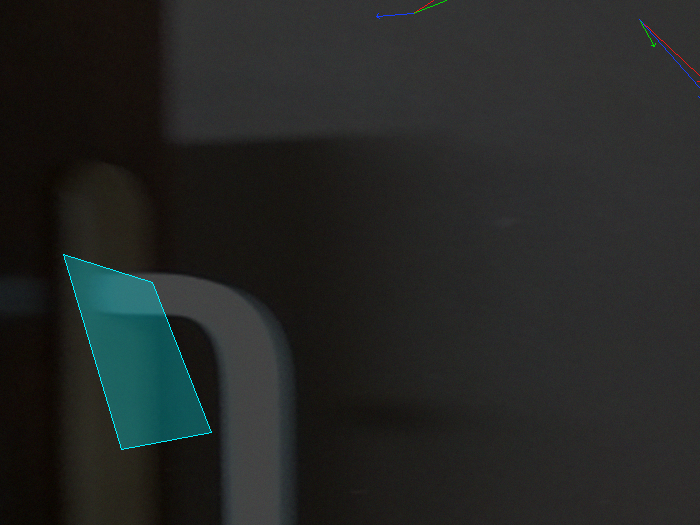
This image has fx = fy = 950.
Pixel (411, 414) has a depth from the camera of 31.3cm.
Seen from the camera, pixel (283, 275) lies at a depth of 32.8cm.
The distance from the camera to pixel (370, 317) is 31.9cm.
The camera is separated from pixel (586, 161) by 30.5cm.
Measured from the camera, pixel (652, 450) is 29.2cm away.
